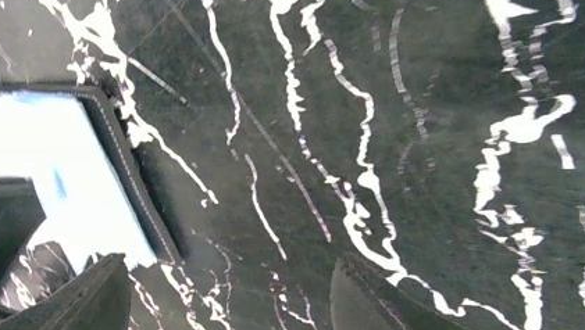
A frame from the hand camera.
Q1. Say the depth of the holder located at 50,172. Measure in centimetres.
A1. 30.2

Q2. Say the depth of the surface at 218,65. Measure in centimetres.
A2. 21.8

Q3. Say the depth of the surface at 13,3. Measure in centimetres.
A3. 25.8

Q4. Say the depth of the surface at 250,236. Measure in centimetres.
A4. 26.7

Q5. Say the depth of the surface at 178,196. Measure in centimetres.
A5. 27.7

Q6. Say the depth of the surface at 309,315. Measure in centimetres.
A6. 27.8

